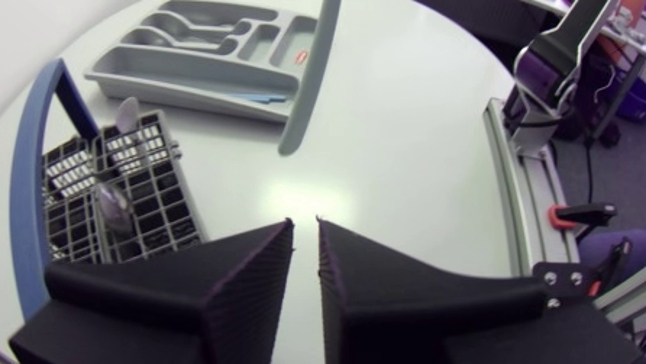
The actual distance between the surface at <180, 232> and the surface at <306, 190> is close to 190 millimetres.
Of the two, the surface at <306, 190> and the surface at <123, 186>, the one nearest the camera is the surface at <123, 186>.
From where the picture was taken, the surface at <119, 23> is about 605 millimetres away.
In camera coordinates, the surface at <180, 232> has a depth of 203 millimetres.
The additional distance from the camera to the surface at <412, 76>, beyond the surface at <241, 184>, is 156 millimetres.
The surface at <400, 316> has a depth from the camera of 40 millimetres.
